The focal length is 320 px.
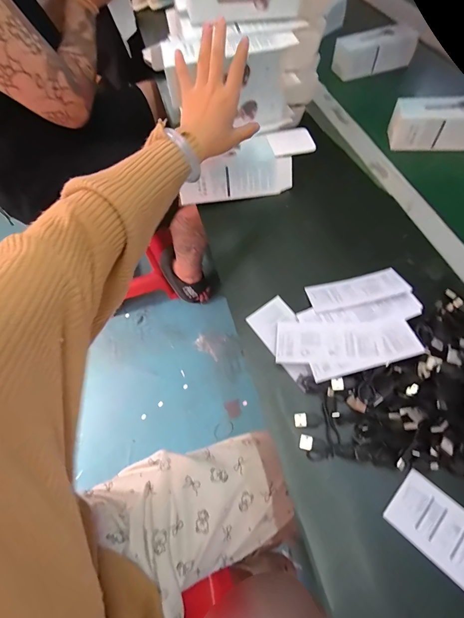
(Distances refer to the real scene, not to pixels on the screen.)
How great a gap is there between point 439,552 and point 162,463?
1.126 ft

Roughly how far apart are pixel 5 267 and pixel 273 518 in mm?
472

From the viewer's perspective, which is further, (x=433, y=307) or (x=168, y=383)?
(x=168, y=383)

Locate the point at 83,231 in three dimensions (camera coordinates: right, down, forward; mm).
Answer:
(-141, -74, 306)

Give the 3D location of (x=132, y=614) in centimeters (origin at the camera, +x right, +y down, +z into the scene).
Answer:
(-11.0, 34.1, 35.9)

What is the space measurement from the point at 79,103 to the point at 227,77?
444mm

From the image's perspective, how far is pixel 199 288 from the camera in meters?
1.286

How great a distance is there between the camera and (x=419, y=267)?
1.465ft

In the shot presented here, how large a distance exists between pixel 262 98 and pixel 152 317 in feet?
3.130

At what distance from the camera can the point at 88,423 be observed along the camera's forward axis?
42.63 inches

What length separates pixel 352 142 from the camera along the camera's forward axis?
59.5 centimetres

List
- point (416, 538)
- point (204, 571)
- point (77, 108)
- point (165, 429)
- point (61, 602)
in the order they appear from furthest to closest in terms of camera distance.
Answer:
point (165, 429) > point (77, 108) > point (204, 571) > point (416, 538) > point (61, 602)

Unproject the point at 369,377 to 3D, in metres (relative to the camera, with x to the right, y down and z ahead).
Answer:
(0.150, 0.074, 0.350)

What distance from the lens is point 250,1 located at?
0.457 metres

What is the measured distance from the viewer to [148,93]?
1071mm

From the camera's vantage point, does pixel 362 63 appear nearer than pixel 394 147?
No

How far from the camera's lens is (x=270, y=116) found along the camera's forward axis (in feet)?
1.751

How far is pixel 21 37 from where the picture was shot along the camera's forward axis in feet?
1.859

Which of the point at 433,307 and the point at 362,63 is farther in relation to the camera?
the point at 362,63

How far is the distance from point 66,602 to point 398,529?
0.928 feet

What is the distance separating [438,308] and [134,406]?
100.3 cm

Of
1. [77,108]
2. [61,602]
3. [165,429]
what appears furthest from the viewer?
[165,429]

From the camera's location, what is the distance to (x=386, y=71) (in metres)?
0.734
